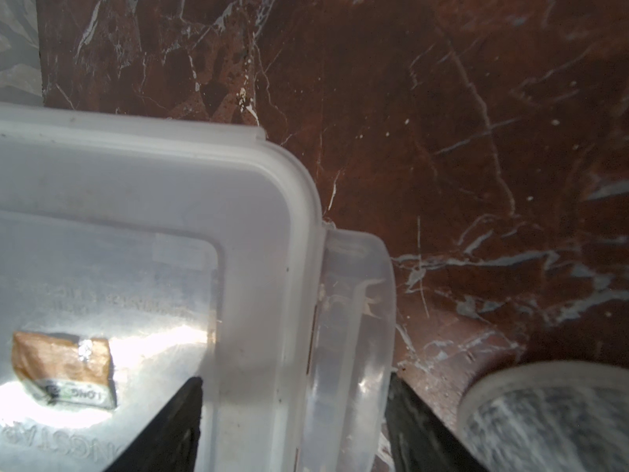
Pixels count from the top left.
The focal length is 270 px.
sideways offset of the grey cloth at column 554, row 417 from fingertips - 0.09 metres right
